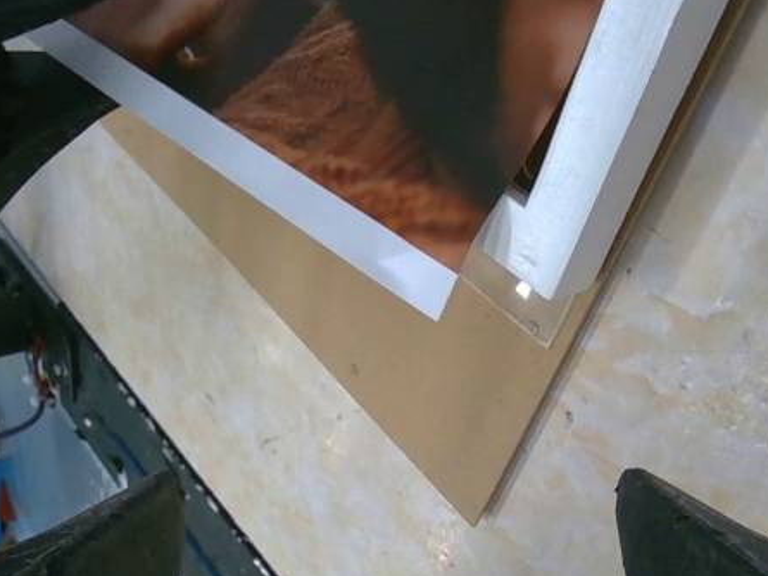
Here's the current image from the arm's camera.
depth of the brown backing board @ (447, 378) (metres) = 0.30
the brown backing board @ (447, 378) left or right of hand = right
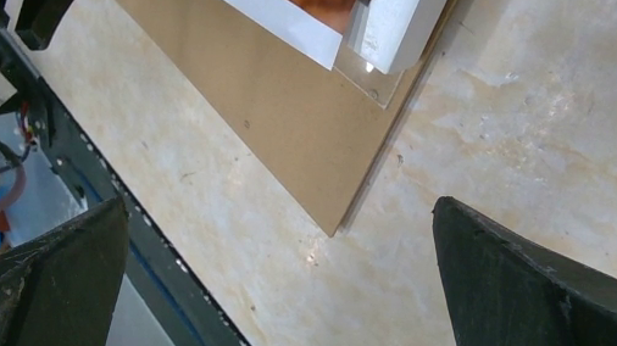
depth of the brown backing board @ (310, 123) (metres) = 0.29
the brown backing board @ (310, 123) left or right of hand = right
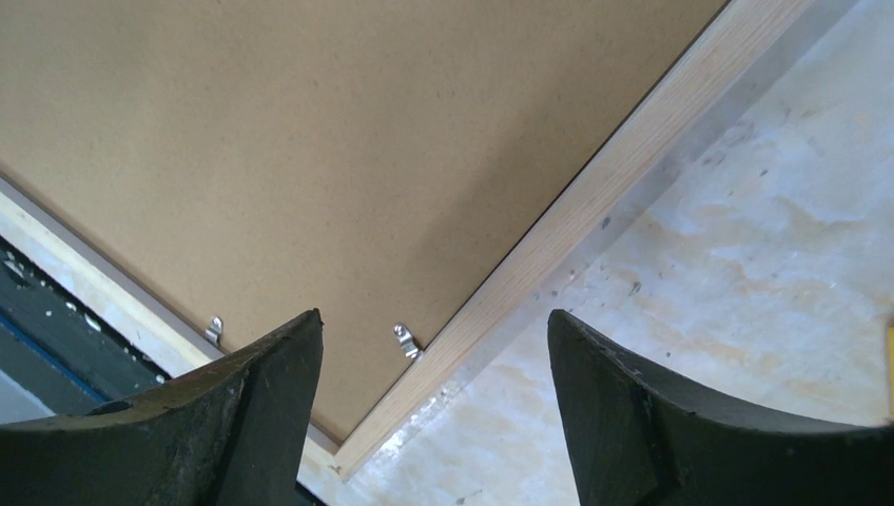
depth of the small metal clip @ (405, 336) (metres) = 0.21
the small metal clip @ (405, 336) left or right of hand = left
